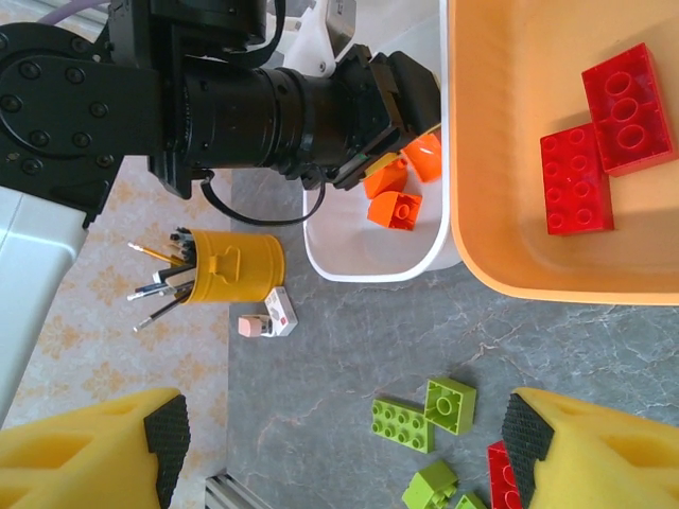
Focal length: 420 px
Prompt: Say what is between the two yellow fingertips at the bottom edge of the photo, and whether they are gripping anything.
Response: The yellow fingertips are open and not gripping anything, with only the table and some loose bricks visible between them.

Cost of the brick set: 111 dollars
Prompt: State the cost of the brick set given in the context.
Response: 111 dollars

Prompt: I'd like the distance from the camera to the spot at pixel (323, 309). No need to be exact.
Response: 47 centimetres

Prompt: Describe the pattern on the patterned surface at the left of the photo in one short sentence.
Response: It has a pale background with a repeating tan-orange floral pattern.

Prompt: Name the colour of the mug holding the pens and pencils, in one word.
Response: Yellow

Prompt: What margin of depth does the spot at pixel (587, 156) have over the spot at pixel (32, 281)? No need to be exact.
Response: 7 centimetres

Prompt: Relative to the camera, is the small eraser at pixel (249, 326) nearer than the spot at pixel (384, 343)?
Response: no

